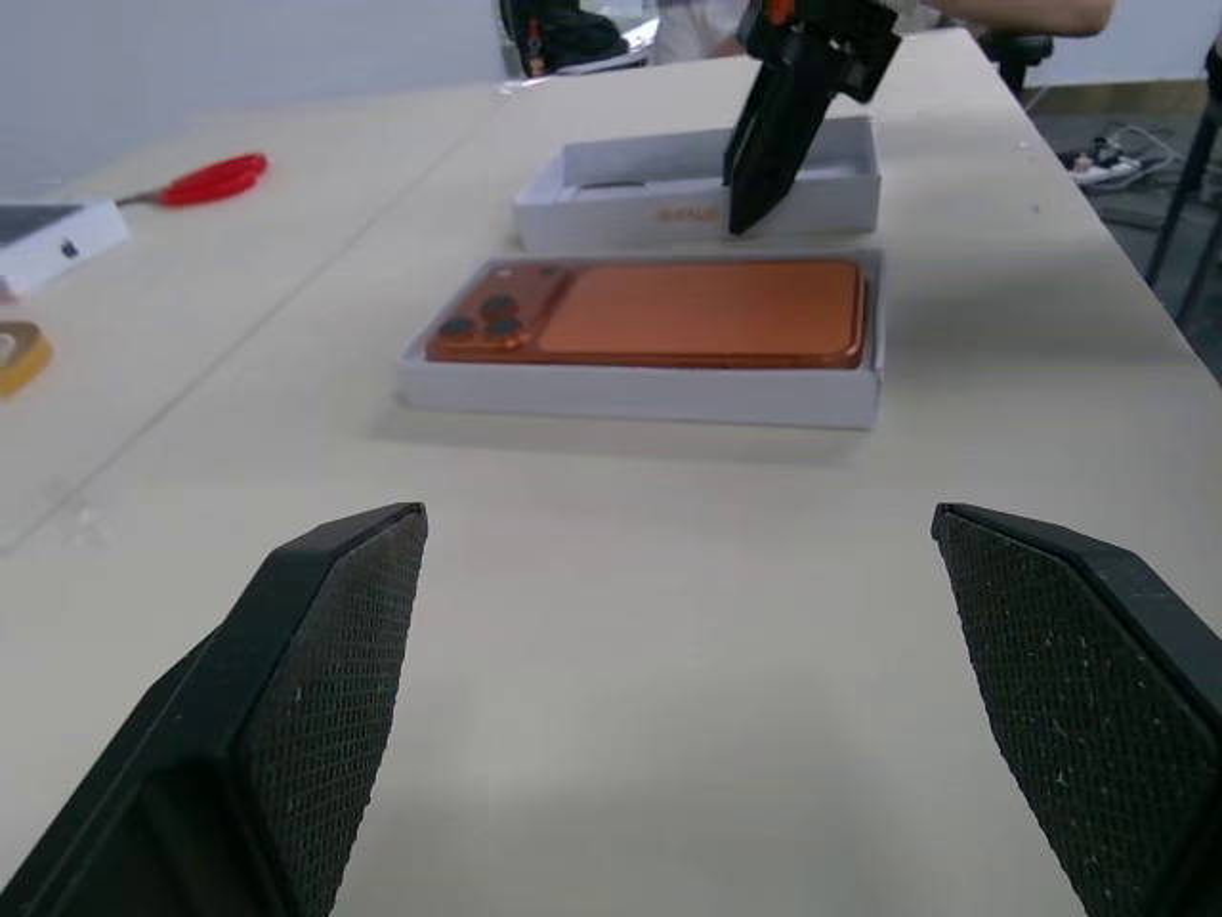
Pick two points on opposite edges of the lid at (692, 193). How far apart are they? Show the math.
Actual span ≈ 17.4 cm
Opposite edges: (514, 214), (879, 173)
Span in pixels = √((879 - 514)² + (214 - 173)²) = 367 px
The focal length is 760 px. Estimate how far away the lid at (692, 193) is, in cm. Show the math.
Distance = focal length · actual span / span in pixels = 760 · 17.4 / 367 = 36.0 cm
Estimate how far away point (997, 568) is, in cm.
8.7
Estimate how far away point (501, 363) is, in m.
0.268
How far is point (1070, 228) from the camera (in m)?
0.321
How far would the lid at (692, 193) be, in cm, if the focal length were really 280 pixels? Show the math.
Distance = focal length · actual span / span in pixels = 280 · 17.4 / 367 = 13.3 cm
